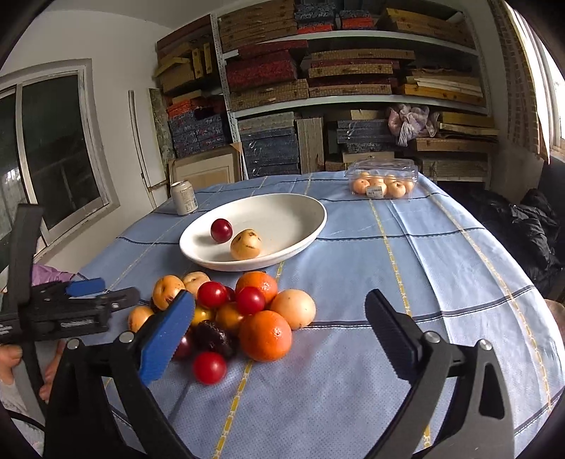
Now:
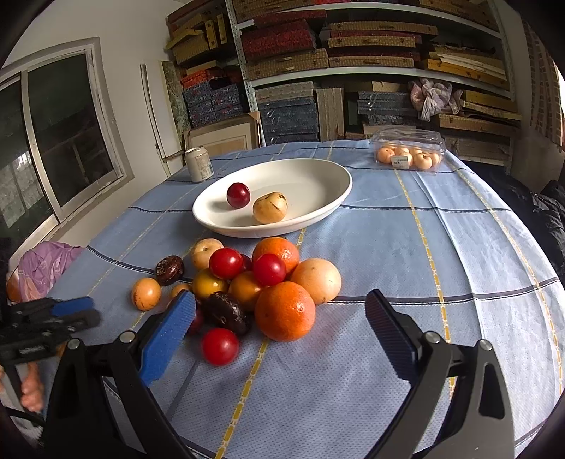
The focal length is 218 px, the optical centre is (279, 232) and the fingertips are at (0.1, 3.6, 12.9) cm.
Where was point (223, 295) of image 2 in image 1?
[210, 323]
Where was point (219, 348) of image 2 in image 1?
[209, 369]
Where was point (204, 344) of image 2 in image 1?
[195, 366]
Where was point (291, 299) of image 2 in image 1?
[269, 325]
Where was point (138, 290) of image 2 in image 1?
[134, 317]
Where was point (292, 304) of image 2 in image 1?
[270, 329]
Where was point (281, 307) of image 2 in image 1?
[261, 331]
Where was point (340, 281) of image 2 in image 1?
[315, 309]
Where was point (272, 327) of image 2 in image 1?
[254, 349]
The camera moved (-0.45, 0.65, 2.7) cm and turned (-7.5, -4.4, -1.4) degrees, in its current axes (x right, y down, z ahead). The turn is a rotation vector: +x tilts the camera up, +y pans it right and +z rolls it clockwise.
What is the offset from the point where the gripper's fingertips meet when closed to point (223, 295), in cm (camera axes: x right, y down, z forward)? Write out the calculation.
In image 1: (210, 323)
Lens distortion: too large to triangulate
Estimated depth ≈ 16.5 cm
Right of the camera ≈ -4.5 cm
Down from the camera ≈ 5.1 cm
Offset = (right, down, depth) - fingertips = (-4.5, 5.1, 16.5) - (0.1, 3.6, 12.9) = (-4.6, 1.5, 3.6) cm
Is that point where the fingertips would close? no
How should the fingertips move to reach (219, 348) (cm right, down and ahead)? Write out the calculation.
In image 1: (209, 369)
Lens distortion: too large to triangulate
Estimated depth ≈ 14.5 cm
Right of the camera ≈ -4.6 cm
Down from the camera ≈ 8.9 cm
Offset = (right, down, depth) - fingertips = (-4.6, 8.9, 14.5) - (0.1, 3.6, 12.9) = (-4.7, 5.3, 1.6) cm
Is that point where the fingertips would close? no
